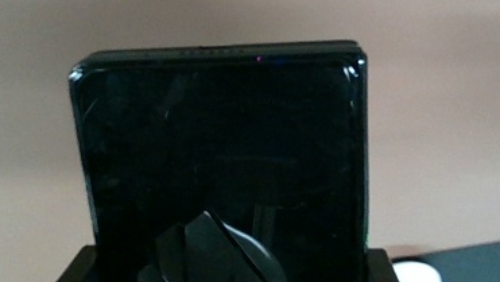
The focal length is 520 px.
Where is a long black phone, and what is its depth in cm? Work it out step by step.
Pixel: (225, 154)
Edges: (92, 213), (365, 213)
Apparent size = 365 - 92 = 273 px
True size ~ 7.1 cm
Distance from the camera = focal length * true size / apparent size = 520 * 7.1 / 273 = 13.5 cm
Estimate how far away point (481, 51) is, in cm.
33.4
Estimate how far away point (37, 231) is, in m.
0.361
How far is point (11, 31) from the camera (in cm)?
28.0
